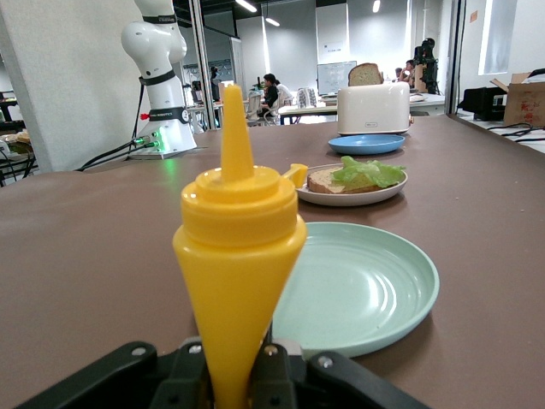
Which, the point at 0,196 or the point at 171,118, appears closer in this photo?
the point at 0,196

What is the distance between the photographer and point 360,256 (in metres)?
0.331

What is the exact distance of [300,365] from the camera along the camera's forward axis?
4.54 inches

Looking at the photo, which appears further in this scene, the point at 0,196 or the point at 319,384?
the point at 0,196

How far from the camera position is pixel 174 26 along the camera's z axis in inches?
41.13

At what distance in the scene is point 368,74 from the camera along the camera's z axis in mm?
1056

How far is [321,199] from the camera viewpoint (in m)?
0.488

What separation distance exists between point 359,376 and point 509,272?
0.274 m

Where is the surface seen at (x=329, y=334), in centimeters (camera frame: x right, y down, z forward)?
(4.1, 9.3, 23.4)

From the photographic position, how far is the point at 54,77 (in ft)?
3.454

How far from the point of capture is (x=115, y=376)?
0.320ft

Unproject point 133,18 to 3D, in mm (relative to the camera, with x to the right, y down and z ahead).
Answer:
(-603, -811, 1437)

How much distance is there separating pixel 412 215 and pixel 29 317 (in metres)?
0.445

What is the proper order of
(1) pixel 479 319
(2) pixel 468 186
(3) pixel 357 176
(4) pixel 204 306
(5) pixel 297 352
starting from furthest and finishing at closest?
1. (2) pixel 468 186
2. (3) pixel 357 176
3. (1) pixel 479 319
4. (5) pixel 297 352
5. (4) pixel 204 306

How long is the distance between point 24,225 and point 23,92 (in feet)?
2.109

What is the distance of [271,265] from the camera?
0.096 metres

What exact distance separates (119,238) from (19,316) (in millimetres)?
169

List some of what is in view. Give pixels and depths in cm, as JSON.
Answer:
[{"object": "bottle", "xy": [235, 247], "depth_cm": 9.4}]
